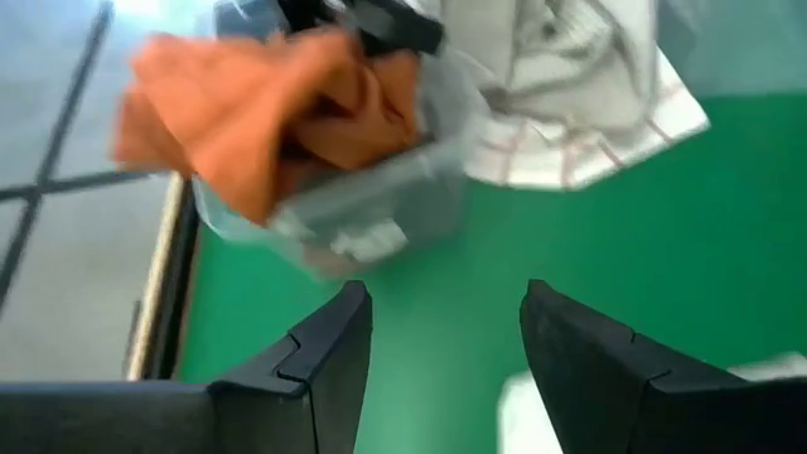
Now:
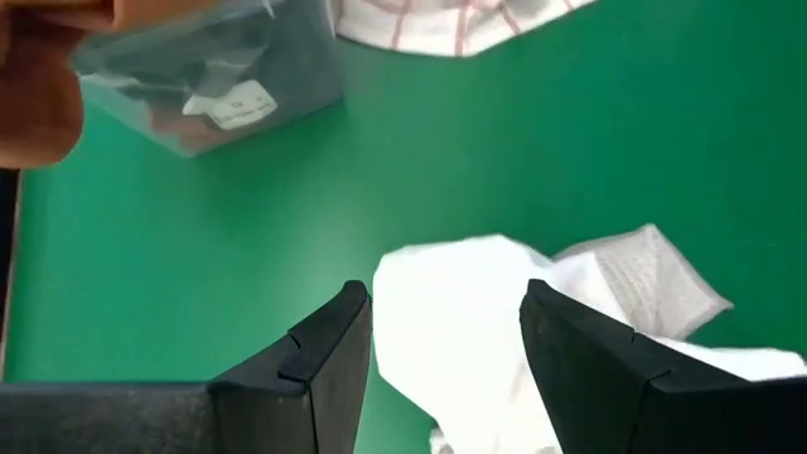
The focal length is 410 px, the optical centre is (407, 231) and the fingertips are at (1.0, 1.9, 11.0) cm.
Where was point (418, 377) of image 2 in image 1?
out of view
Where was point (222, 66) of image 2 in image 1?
[375, 213]
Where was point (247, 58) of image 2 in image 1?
[391, 204]
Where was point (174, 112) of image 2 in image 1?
[322, 249]
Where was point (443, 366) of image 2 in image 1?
out of view
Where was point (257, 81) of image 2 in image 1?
[393, 220]
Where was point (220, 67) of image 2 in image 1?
[373, 214]
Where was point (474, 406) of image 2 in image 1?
out of view
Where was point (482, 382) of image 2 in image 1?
out of view
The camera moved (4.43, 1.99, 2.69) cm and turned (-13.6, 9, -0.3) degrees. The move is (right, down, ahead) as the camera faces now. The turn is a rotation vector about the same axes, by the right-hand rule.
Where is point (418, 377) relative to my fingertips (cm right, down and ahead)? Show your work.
In image 1: out of view, so can't triangulate
Estimated depth ≈ 24.8 cm
Right of the camera = (x - centre x) · depth / focal length = (418 - 407) · 24.8 / 410 = 0.7 cm
Down from the camera = (y - centre y) · depth / focal length = (377 - 231) · 24.8 / 410 = 8.8 cm
Offset = (right, down, depth) - fingertips = (0.7, 8.8, 24.8) - (1.0, 1.9, 11.0) = (-0.3, 6.9, 13.8) cm
Is that point where the fingertips would close? no
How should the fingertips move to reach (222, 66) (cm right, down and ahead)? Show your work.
In image 1: (375, 213)
Lens distortion: small
Without the rotation = (375, 213) rotated by (13.6, -9, 0.3) degrees = (306, 110)
Parallax in x = 306 - 222 = 84 px
Pixels from centre = 306 - 407 = -101 px
Depth = (focal length · move right - pixels from centre · move ahead) / parallax = (410 · 4.43 - (-101) · 2.69) / 84 = (1816.3 - (-271.69)) / 84 = 2087.99 / 84 = 24.9 cm
Right of the camera ≈ -11.4 cm
Down from the camera ≈ -10.1 cm
Offset = (right, down, depth) - fingertips = (-11.4, -10.1, 24.9) - (1.0, 1.9, 11.0) = (-12.4, -12.0, 13.9) cm
Is that point where the fingertips would close? no
